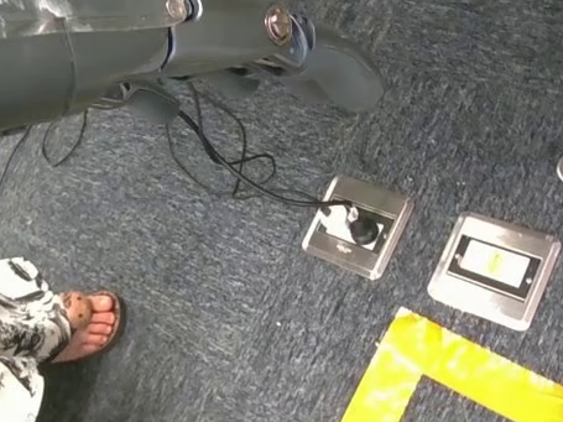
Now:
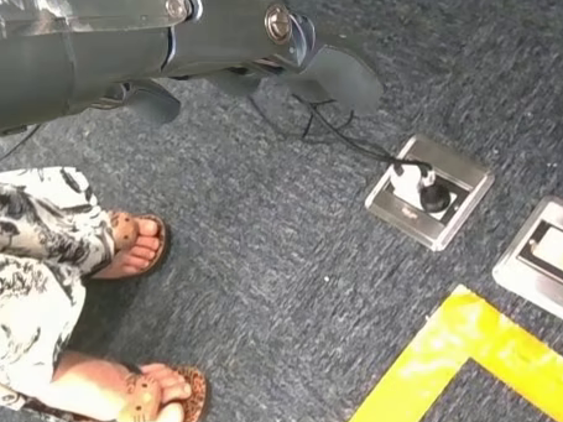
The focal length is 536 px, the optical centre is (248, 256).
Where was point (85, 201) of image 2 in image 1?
[37, 288]
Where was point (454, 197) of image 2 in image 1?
[381, 227]
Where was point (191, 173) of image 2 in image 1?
[135, 245]
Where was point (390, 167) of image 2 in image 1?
[318, 210]
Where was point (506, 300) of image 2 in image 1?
[445, 314]
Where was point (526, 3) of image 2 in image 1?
[412, 44]
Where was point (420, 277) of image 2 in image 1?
[364, 307]
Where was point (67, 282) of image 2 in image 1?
[24, 374]
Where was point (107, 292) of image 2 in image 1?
[69, 375]
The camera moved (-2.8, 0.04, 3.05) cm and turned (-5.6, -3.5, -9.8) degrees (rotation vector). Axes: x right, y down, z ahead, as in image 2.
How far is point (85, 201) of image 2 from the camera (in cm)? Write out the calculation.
Same point in image 1: (37, 288)
Lens distortion: small
With the camera's turn undone = (37, 288) rotated by (5.6, 3.5, 9.8) degrees = (76, 203)
Parallax in x = 76 - 85 = -9 px, too small to triangulate
Depth by eye ≈ 92.5 cm
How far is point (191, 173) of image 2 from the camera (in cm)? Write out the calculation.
Same point in image 1: (135, 245)
Lens distortion: small
With the camera's turn undone = (135, 245) rotated by (5.6, 3.5, 9.8) degrees = (176, 177)
Parallax in x = 176 - 191 = -15 px
Pixels from centre = 176 - 248 = -72 px
Depth = (focal length * move right - pixels from centre * move ahead) / parallax = (536 * (-2.8) - (-72) * 3.05) / (-15) = (-1500.8 - (-219.6)) / (-15) = -1281.2 / (-15) = 85.4 cm
